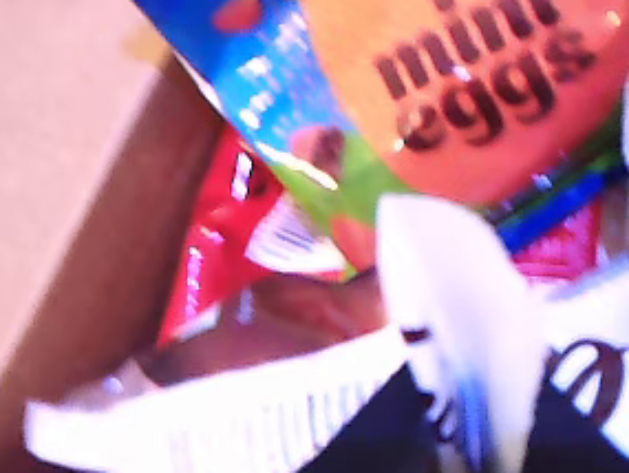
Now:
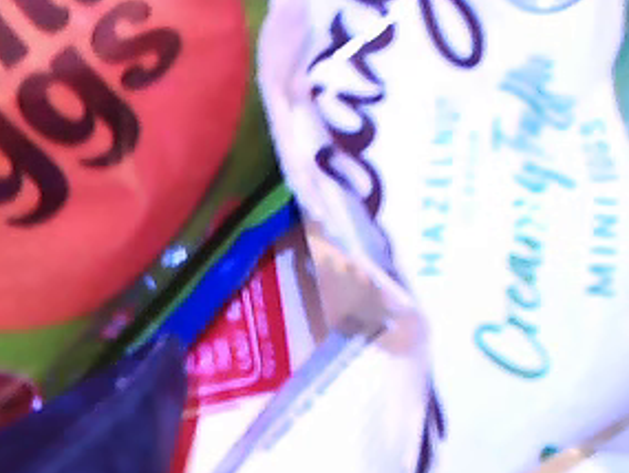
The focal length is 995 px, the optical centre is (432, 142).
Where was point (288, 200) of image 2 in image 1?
[620, 160]
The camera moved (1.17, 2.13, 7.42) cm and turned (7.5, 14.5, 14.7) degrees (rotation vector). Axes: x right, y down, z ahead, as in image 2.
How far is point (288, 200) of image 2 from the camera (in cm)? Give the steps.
In image 1: (620, 160)
Lens distortion: small
With the camera's turn undone = (620, 160) rotated by (-7.5, -14.5, -14.7) degrees = (384, 273)
Shift in x = 384 - 288 = 96 px
Pixels from centre = 384 - 432 = -48 px
Depth = (focal length · move right - pixels from centre · move ahead) / shift = (995 · 1.17 - (-48) · 7.42) / 96 = (1164.15 - (-356.16)) / 96 = 1520.31 / 96 = 15.8 cm
